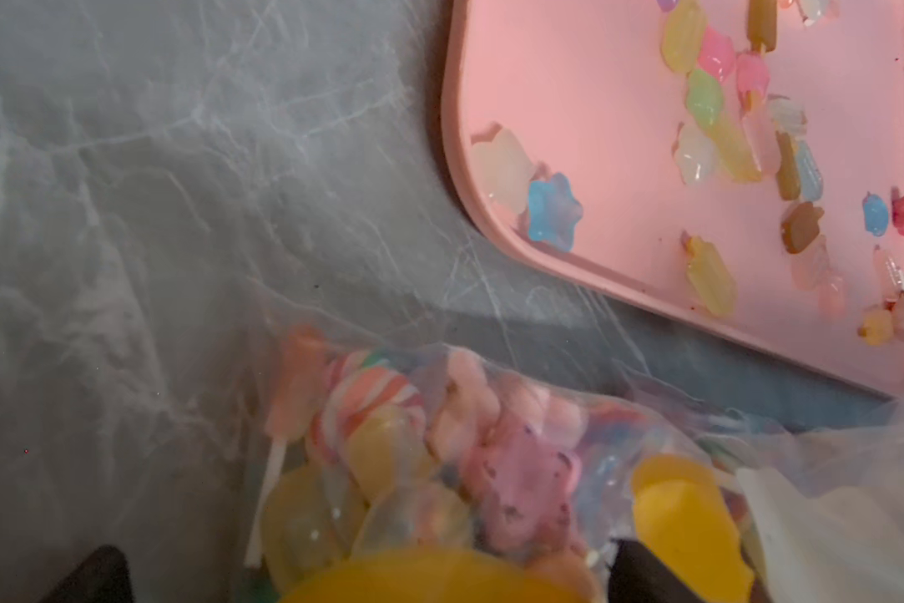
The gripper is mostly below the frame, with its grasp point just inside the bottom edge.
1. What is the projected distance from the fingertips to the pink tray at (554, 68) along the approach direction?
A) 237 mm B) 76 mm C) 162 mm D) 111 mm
D
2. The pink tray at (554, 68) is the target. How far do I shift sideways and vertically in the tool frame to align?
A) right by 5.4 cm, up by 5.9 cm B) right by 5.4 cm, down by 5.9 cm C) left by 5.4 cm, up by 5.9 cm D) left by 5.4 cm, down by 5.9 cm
A
